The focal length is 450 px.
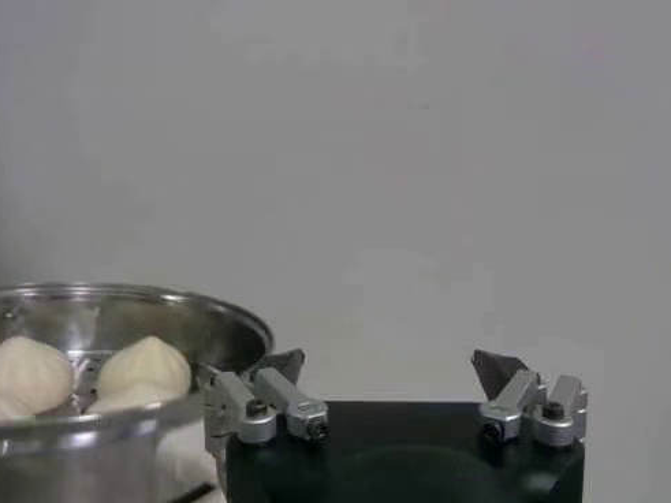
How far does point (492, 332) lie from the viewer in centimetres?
48.1

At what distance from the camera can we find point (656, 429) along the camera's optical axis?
0.400m

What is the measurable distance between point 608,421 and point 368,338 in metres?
0.275

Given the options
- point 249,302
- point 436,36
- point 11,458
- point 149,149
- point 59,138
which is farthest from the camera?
point 59,138

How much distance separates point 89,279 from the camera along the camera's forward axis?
2.883 ft

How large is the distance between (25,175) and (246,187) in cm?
59.9

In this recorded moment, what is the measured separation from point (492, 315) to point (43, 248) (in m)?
0.897

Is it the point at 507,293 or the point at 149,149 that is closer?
the point at 507,293

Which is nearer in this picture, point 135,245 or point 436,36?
point 436,36

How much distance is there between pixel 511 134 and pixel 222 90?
0.426 meters

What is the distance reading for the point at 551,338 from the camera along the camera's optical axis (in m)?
0.448

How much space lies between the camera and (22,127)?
96.9cm

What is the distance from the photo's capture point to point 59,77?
35.09 inches

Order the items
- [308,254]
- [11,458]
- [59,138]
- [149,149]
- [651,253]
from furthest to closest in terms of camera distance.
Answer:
[59,138] > [149,149] > [308,254] > [651,253] > [11,458]

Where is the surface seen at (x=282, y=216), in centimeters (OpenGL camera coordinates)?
(-7.2, 4.8, -63.1)

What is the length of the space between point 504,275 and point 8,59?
3.519ft

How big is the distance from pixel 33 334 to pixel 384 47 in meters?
0.486

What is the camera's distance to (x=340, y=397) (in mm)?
591

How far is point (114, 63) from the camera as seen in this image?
80.6 centimetres

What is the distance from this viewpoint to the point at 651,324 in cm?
39.9

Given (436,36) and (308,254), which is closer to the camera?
(436,36)

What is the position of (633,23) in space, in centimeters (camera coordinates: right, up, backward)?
(27.6, 21.1, -40.0)

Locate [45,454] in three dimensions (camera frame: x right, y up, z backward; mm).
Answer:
(-143, -100, -232)
